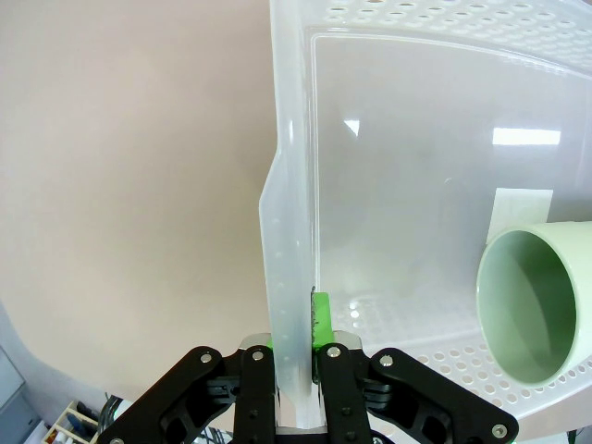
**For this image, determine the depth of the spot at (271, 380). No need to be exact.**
Approximately 4 in.

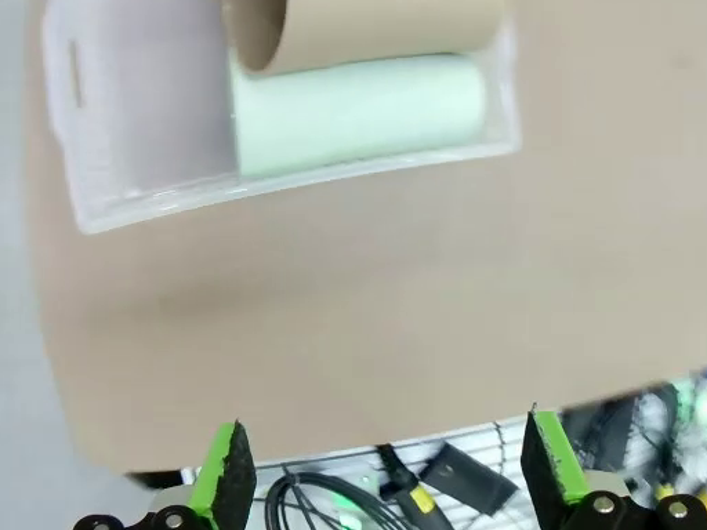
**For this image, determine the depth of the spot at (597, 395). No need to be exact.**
Approximately 18 in.

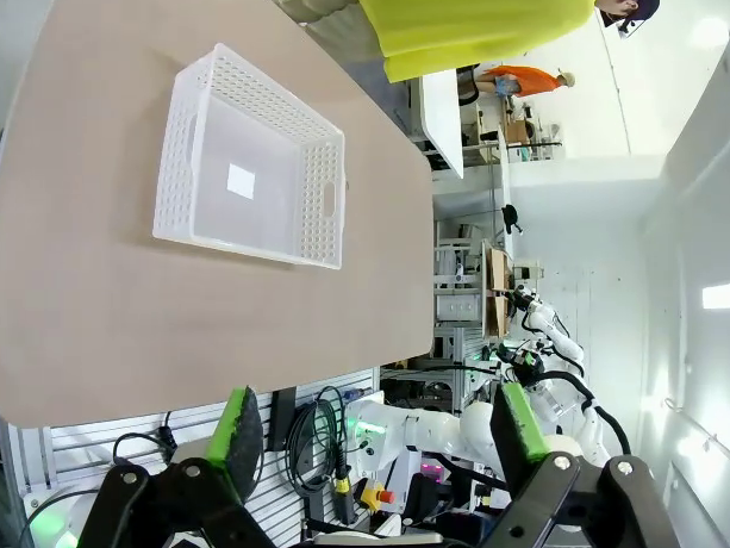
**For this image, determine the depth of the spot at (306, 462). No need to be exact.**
Approximately 35 in.

